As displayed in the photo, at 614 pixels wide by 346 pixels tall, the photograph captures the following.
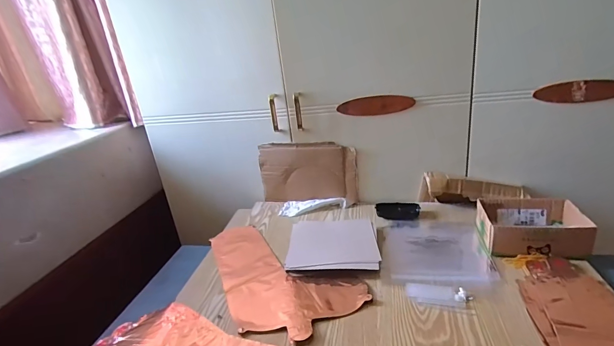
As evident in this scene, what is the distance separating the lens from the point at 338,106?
2.969ft

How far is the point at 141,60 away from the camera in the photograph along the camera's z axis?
1.062 meters

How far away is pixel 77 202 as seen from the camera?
1066 millimetres

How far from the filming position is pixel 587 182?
0.869 m

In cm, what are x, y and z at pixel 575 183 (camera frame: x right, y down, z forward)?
(68.9, 2.8, 86.7)

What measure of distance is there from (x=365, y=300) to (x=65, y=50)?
50.35 inches

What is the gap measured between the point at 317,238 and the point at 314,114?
1.091ft

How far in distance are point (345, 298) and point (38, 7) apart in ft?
4.559

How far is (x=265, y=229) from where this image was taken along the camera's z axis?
2.988 feet

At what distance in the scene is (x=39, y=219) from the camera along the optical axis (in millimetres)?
956

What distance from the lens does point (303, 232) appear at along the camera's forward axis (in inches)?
33.42

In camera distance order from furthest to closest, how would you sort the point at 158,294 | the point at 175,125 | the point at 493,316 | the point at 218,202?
the point at 218,202 > the point at 175,125 > the point at 158,294 > the point at 493,316

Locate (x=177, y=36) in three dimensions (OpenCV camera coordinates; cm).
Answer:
(-41.4, -43.4, 109.0)

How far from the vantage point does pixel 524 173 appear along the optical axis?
0.886 meters

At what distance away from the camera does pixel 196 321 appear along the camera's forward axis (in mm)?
631

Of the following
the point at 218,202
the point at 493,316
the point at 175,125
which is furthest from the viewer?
the point at 218,202

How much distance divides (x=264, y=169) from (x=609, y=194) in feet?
3.018

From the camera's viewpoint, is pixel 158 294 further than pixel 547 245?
Yes

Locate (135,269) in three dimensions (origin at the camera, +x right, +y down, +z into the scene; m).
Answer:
(-0.628, 0.353, 1.253)

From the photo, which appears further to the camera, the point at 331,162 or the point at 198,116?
the point at 198,116

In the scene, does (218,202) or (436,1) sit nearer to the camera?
(436,1)

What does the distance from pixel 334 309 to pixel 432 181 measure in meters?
0.461

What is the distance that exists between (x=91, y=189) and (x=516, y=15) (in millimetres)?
1286
